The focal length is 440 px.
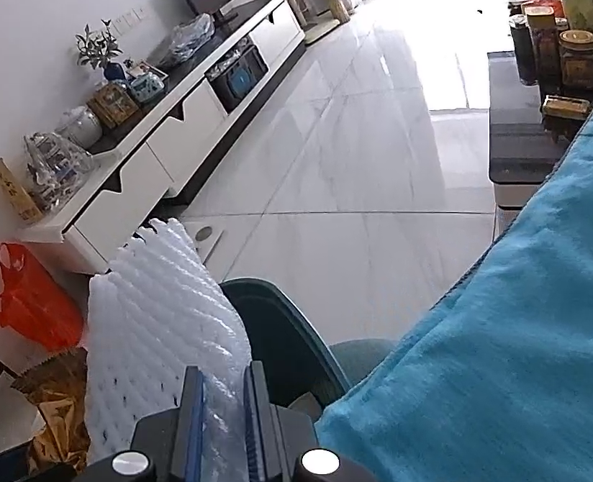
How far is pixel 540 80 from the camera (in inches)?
32.16

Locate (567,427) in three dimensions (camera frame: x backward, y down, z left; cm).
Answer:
(-12.0, 5.9, -9.5)

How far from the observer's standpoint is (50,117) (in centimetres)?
158.7

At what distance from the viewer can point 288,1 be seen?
265.3 centimetres

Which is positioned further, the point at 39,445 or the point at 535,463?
the point at 39,445

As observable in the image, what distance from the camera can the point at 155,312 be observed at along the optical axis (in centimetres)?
13.5

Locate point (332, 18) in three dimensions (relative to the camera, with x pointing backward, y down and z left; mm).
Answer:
(-2873, -1580, -311)

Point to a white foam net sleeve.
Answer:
(159, 328)

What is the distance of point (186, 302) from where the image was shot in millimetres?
137

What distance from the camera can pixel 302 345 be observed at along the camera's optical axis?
0.27 meters

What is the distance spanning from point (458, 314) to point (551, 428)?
62mm

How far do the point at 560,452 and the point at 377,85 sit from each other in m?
2.04

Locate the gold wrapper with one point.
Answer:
(58, 407)

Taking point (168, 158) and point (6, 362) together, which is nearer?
point (6, 362)

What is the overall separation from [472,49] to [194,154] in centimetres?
144.6

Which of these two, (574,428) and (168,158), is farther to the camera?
(168,158)

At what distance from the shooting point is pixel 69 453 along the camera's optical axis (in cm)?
18.5

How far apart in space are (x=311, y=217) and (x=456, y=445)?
1328 millimetres

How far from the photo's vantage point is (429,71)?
190.6 cm
